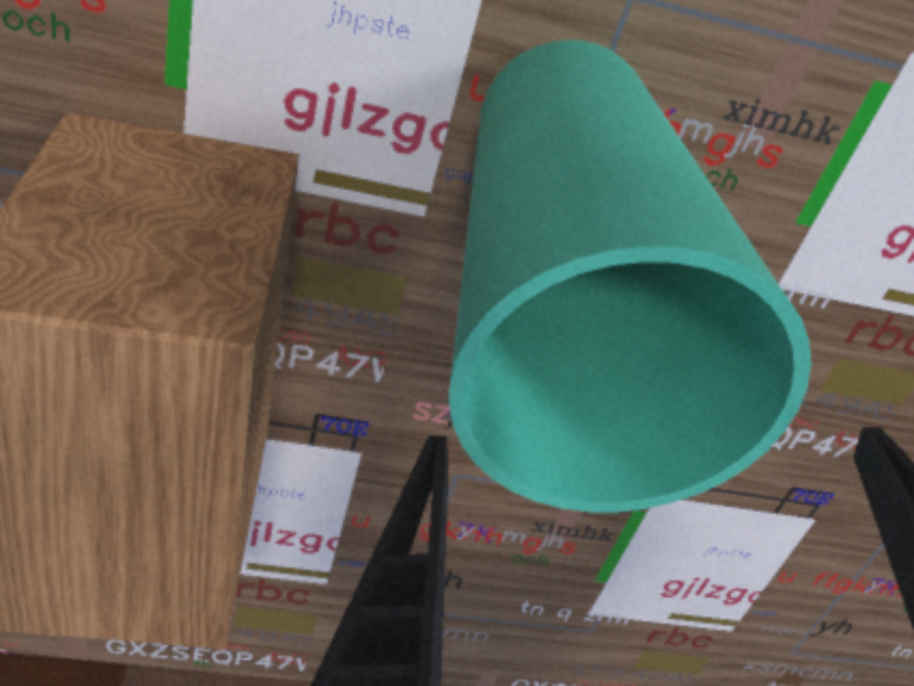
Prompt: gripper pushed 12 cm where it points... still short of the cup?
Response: No.

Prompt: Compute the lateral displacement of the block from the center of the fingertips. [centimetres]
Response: Left: 10.3 cm.

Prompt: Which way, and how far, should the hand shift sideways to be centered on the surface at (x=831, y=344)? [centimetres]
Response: Right: 8.8 cm.

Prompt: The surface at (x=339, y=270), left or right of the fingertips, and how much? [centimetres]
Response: Left: 7.2 cm.

